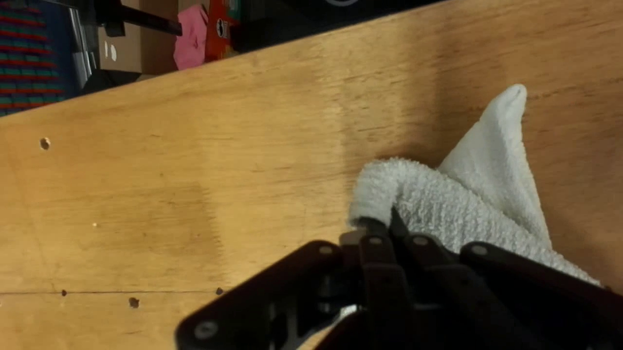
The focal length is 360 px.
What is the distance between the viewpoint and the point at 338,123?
19.1 centimetres

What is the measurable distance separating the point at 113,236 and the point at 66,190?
48mm

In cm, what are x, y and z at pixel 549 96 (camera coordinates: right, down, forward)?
(10.6, -3.7, 16.0)

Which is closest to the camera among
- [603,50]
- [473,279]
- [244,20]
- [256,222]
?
[473,279]

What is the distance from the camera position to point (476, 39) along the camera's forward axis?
16.4cm

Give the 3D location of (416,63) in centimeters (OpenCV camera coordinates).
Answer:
(5.0, -5.5, 17.3)

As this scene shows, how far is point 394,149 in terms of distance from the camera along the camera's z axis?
0.608ft

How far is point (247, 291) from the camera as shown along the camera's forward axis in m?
0.099

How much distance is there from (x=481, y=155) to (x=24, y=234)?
0.335 metres

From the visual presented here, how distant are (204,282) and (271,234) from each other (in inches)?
2.54

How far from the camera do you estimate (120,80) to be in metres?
1.171

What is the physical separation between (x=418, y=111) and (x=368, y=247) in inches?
3.38

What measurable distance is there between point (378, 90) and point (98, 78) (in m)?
1.289

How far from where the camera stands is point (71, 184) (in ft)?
0.846

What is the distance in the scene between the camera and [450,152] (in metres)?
0.168

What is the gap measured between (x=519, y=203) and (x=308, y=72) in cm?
12.2

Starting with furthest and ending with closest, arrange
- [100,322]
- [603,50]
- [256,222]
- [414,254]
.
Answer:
[100,322] > [256,222] > [603,50] > [414,254]

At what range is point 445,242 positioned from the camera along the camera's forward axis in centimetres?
17.1

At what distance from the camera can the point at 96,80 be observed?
1.197 metres

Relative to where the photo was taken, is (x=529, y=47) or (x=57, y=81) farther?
(x=57, y=81)

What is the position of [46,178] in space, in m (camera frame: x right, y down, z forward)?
(-0.197, 0.001, 0.264)

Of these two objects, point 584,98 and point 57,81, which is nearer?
point 584,98
